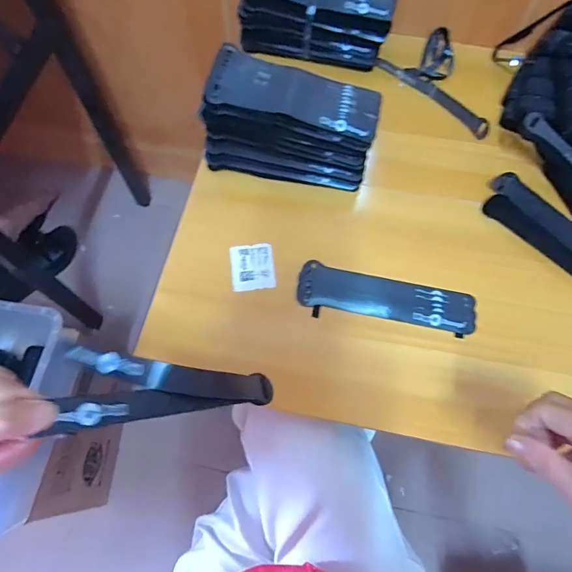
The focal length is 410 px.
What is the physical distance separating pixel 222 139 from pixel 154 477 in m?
0.68

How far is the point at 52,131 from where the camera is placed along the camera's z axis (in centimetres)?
100.9

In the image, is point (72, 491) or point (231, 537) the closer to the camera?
point (231, 537)

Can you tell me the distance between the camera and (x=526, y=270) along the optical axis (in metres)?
0.51

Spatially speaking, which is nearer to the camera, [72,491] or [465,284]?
[465,284]

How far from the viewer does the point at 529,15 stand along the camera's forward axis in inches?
23.29

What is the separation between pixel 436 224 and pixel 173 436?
67.1 cm

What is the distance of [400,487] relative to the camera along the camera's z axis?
2.750 feet

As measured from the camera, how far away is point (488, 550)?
2.700 ft

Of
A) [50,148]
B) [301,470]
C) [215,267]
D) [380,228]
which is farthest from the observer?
[50,148]

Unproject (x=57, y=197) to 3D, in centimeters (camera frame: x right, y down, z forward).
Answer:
(-61.1, -23.8, 110.2)

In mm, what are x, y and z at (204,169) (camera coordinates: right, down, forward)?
(-107, -153, 541)

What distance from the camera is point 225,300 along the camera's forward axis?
47.5cm

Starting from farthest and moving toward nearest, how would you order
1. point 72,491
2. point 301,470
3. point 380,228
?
point 72,491
point 380,228
point 301,470

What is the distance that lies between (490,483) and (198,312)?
0.75 m

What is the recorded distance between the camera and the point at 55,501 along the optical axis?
66.7cm

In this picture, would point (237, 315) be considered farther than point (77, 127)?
No

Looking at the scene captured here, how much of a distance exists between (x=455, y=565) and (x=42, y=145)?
4.280ft

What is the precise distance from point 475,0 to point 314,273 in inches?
20.26

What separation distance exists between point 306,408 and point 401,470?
0.50 metres

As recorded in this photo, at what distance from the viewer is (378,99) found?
49.4cm

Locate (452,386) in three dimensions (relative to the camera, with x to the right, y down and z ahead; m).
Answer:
(0.173, 0.105, 0.429)

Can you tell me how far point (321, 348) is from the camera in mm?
459
